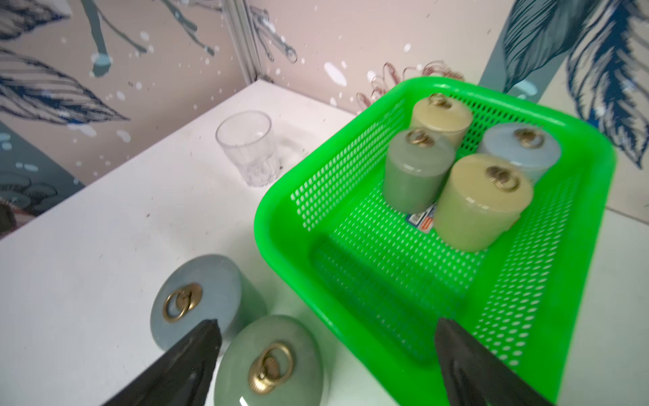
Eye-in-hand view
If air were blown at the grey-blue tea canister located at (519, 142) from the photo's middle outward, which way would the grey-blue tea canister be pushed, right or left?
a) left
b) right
b)
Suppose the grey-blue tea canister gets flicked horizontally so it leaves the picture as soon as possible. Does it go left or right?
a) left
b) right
b)
